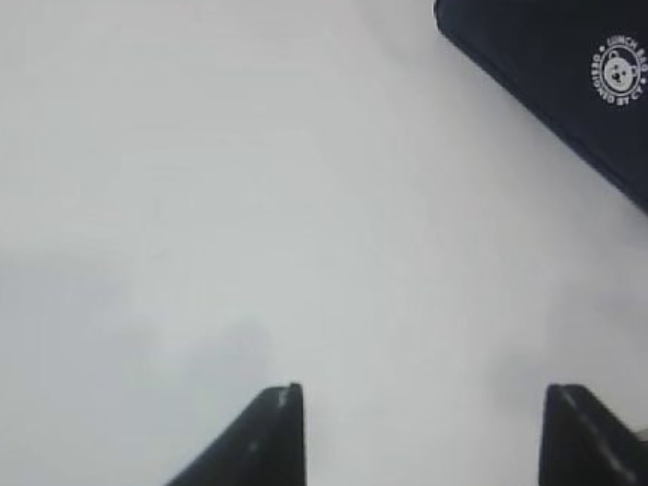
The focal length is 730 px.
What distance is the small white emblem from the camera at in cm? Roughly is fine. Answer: Around 34cm.
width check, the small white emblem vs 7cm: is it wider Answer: No
